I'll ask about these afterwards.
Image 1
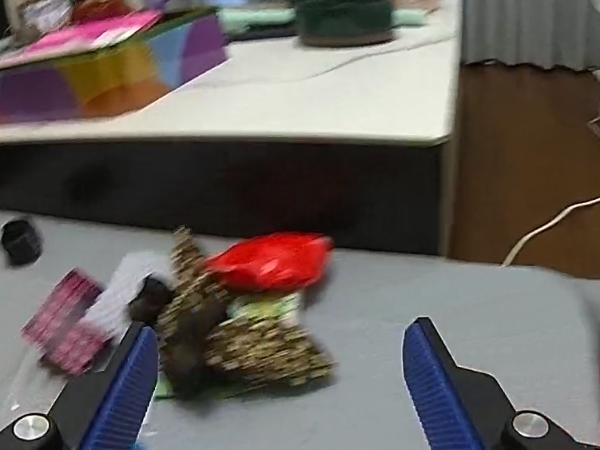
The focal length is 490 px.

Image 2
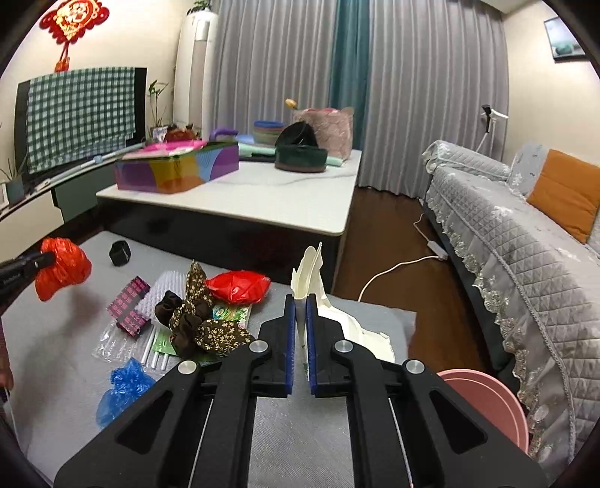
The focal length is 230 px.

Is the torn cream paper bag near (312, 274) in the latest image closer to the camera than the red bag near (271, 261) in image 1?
Yep
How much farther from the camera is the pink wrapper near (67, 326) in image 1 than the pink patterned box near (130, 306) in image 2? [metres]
0.083 metres
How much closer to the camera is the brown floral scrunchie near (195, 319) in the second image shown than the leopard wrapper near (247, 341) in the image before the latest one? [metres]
0.069 metres
